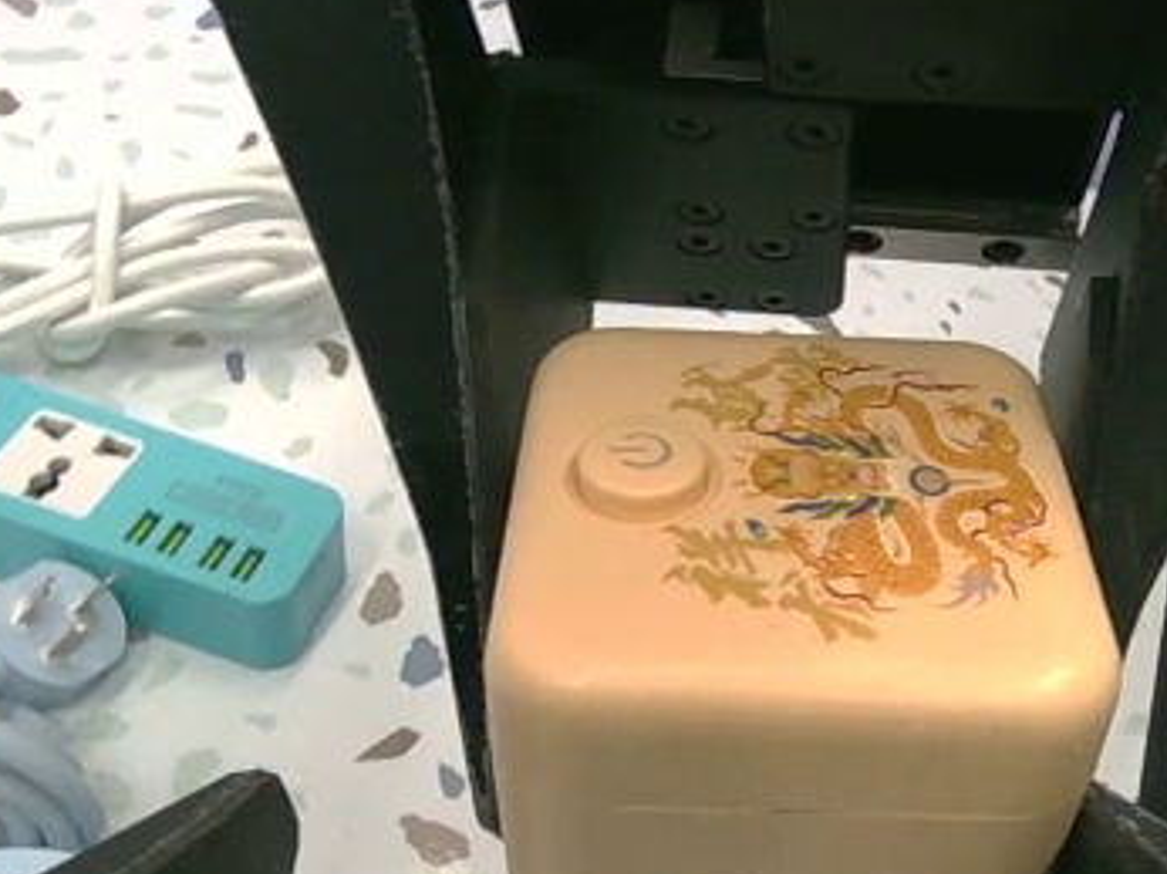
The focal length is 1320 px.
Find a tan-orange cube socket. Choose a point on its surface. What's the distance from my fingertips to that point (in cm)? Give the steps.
Where the fingertips would meet: pixel (657, 802), depth: about 14.8 cm
Tan-orange cube socket: pixel (801, 666), depth: about 11.2 cm
Ahead = object depth - fingertip depth = 11.2 - 14.8 = -3.6 cm
Right of the fingertips: about 1.4 cm
Down from the fingertips: about -1.7 cm
Distance = sqrt(ahead^2 + right^2 + down^2) = sqrt((-3.6)^2 + 1.4^2 + (-1.7)^2) = 4.2 cm
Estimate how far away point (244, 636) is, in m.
0.367
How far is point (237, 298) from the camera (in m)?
0.431
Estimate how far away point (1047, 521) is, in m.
0.126
